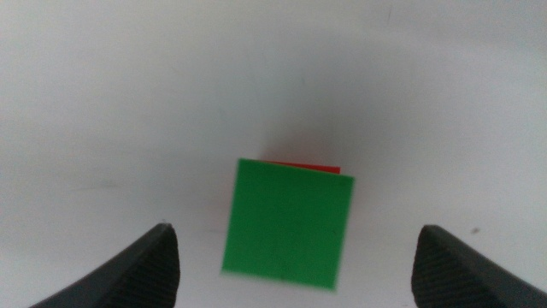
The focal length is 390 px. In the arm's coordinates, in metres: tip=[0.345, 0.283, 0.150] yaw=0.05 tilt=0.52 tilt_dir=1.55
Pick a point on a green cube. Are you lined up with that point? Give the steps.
Green cube: at (288, 223)
Spot straight below the gripper: (283, 250)
Gap right in the picture ≈ 0.002 m
Gap up in the picture ≈ 0.011 m
Picture right, in the arm's axes = (cos(yaw), sin(yaw)) = (cos(0.05), sin(0.05)) = (0.999, 0.050)
Picture up, in the arm's axes = (-sin(yaw), cos(yaw)) = (-0.050, 0.999)
Move = gap right * picture right + gap up * picture up = 0.002 * (0.999, 0.050) + 0.011 * (-0.050, 0.999) = (0.001, 0.011) m
Target = tip + move = (0.345, 0.283) + (0.001, 0.011) = (0.346, 0.294) m
Length of the move = sqrt(0.001^2 + 0.011^2) = 0.011 m
Lined up (within 0.02 m)? 0.011 < 0.02, so yes
